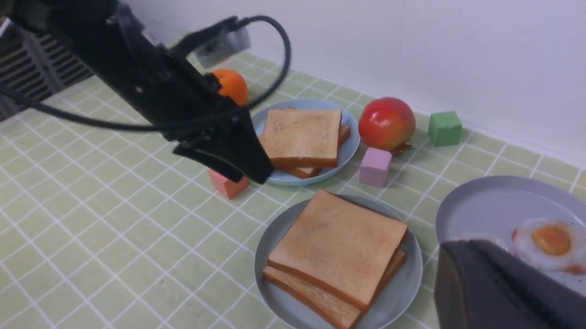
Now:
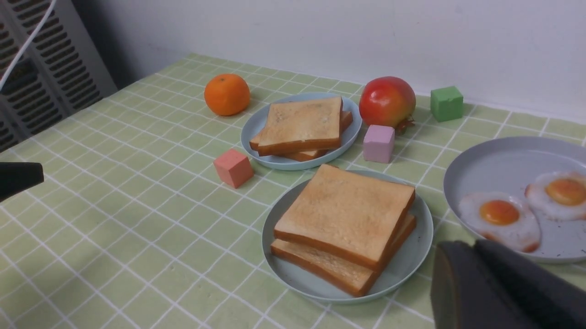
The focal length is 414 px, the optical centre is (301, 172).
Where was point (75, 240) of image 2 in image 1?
[64, 240]
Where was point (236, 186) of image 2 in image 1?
[230, 197]
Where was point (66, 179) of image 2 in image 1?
[54, 169]
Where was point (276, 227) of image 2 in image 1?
[270, 257]
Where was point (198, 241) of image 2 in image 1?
[189, 255]
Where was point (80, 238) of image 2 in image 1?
[69, 239]
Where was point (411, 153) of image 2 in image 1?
[406, 179]
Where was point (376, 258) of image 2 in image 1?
[366, 301]
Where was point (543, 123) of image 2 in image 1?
[536, 160]
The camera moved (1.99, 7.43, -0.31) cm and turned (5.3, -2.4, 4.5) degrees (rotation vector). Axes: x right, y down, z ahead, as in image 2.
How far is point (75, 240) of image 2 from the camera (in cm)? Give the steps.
Match in image 1: (64, 240)
Lens distortion: small
Without the rotation = (64, 240) rotated by (-5.3, 2.4, -4.5) degrees = (89, 296)
Shift in y = 296 − 240 = 56 px
Pixels from centre = 296 − 172 = 124 px
Depth = (focal length × move down − pixels from centre × move ahead) ÷ shift = (414 × 7.43 − 124 × (-0.31)) ÷ 56 = (3076.02 − (-38.44)) ÷ 56 = 3114.46 ÷ 56 = 55.6 cm
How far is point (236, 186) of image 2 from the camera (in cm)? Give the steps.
Match in image 1: (230, 197)
Lens distortion: small
Without the rotation = (230, 197) rotated by (-5.3, 2.4, -4.5) degrees = (251, 240)
Shift in y = 240 − 186 = 54 px
Pixels from centre = 240 − 172 = 68 px
Depth = (focal length × move down − pixels from centre × move ahead) ÷ shift = (414 × 7.43 − 68 × (-0.31)) ÷ 54 = (3076.02 − (-21.08)) ÷ 54 = 3097.1 ÷ 54 = 57.4 cm
